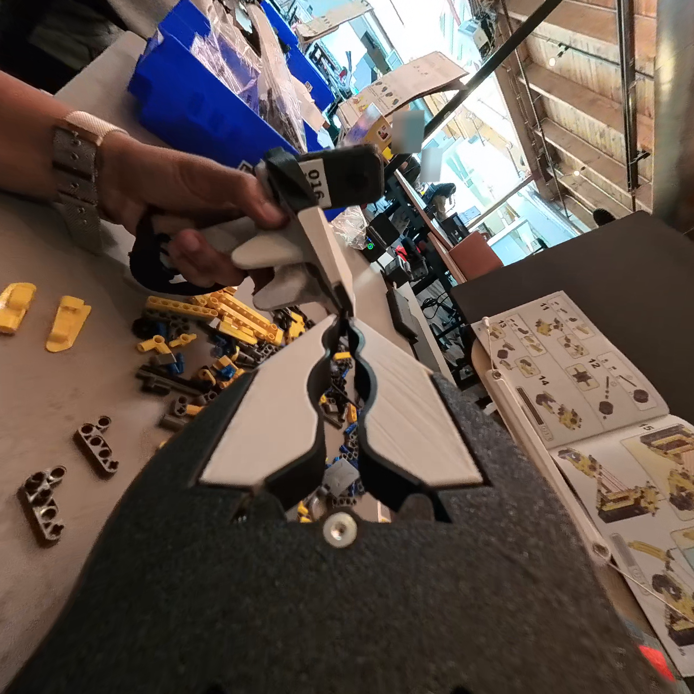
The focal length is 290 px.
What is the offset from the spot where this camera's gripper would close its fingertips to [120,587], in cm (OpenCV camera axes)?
(-3.8, 5.4, -10.4)

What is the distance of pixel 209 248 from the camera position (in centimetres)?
20.0

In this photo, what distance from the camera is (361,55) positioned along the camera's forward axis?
450.8 cm

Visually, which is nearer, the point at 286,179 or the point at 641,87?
the point at 286,179

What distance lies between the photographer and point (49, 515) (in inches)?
5.30

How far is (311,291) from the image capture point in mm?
189

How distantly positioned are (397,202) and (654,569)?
137.15 inches

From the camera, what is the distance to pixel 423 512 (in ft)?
0.191

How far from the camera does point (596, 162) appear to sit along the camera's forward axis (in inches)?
194.31

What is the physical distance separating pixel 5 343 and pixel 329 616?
21.9 cm

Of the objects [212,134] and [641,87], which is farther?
[641,87]

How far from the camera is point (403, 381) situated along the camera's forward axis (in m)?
0.093

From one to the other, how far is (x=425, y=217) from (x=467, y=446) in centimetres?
260.0

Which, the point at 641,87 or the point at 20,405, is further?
the point at 641,87

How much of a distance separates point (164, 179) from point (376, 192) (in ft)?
0.534

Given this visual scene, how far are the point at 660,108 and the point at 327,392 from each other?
12.255 feet

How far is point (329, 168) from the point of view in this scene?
24.3 centimetres

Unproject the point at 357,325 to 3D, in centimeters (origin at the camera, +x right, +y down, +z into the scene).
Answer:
(0.5, -0.9, 12.4)

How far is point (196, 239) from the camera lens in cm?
19.3

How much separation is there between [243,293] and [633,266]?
498mm

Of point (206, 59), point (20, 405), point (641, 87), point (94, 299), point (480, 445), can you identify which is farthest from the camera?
point (641, 87)

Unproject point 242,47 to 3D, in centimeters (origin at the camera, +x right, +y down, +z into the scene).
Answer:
(-15.9, -45.5, 44.2)

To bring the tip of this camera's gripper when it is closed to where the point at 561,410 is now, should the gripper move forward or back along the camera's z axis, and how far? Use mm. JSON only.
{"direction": "forward", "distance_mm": 183}

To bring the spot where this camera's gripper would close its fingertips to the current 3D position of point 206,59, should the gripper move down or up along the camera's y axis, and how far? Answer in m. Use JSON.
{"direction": "up", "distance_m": 0.387}

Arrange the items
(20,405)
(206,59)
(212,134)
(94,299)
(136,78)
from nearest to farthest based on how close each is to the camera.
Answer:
1. (20,405)
2. (94,299)
3. (136,78)
4. (212,134)
5. (206,59)

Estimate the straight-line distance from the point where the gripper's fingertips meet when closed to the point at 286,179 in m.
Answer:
0.096

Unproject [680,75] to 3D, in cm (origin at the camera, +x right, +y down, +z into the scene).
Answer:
(238.9, -194.6, 208.6)
